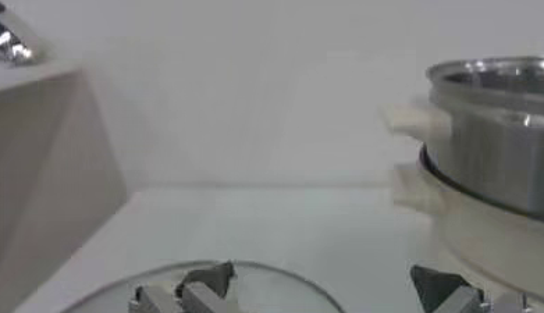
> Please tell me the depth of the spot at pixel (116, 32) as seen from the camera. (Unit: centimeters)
Approximately 69.6 centimeters
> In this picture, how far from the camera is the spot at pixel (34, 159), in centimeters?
Approximately 78.5 centimeters
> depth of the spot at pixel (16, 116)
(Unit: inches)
Approximately 30.0 inches
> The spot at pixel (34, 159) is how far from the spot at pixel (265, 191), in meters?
Approximately 0.392 meters
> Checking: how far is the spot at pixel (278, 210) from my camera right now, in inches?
Approximately 25.4 inches
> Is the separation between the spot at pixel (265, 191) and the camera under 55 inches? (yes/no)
Yes
